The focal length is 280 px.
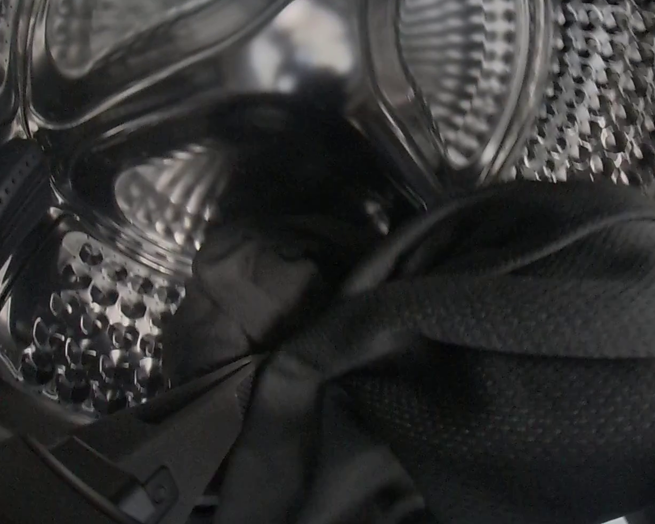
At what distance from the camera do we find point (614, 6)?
0.277 feet

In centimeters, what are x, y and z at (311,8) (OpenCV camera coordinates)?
(-2.1, -16.4, 14.0)

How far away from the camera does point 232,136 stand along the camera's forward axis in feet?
0.685

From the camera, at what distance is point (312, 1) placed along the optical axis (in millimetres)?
137

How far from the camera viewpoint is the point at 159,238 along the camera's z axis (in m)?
0.259

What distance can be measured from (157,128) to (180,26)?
7.9cm

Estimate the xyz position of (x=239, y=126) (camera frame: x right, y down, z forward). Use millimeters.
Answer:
(-72, -102, 201)

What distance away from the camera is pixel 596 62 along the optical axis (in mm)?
130

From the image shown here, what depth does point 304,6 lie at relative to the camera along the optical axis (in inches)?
5.47

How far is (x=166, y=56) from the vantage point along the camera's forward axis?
156 millimetres

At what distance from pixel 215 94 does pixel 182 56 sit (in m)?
0.037

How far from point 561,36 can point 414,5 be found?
16.5 cm

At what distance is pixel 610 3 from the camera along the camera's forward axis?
0.282 feet

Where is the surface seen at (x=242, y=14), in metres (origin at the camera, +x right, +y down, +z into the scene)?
(-0.067, -0.157, 0.141)

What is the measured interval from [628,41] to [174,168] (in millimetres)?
411

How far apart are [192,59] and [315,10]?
9.2 cm

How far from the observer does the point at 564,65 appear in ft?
0.537
